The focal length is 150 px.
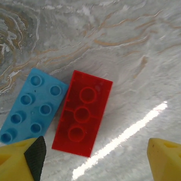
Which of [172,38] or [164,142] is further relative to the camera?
[172,38]

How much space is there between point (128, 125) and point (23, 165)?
0.327 feet

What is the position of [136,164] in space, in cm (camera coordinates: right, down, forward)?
(4.6, 7.4, 14.5)

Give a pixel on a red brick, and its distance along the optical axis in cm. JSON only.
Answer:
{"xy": [83, 113], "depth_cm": 11.7}

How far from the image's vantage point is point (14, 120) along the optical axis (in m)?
0.11

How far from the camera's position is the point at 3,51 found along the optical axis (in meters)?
0.13

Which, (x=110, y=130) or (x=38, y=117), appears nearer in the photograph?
(x=38, y=117)

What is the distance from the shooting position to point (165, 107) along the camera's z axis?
0.14 metres

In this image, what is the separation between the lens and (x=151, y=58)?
0.14 meters

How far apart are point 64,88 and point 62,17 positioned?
0.213ft

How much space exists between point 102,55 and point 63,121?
0.220 ft

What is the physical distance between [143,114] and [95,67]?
64 mm

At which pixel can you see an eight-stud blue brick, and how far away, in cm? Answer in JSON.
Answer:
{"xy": [32, 109], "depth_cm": 11.5}

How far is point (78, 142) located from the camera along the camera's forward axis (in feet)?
0.39

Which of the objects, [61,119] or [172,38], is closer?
[61,119]

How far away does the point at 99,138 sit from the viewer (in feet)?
0.46

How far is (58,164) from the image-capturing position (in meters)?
0.14

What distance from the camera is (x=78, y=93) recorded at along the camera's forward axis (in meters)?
0.12

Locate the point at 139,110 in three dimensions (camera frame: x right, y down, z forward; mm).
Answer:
(47, 19, 142)
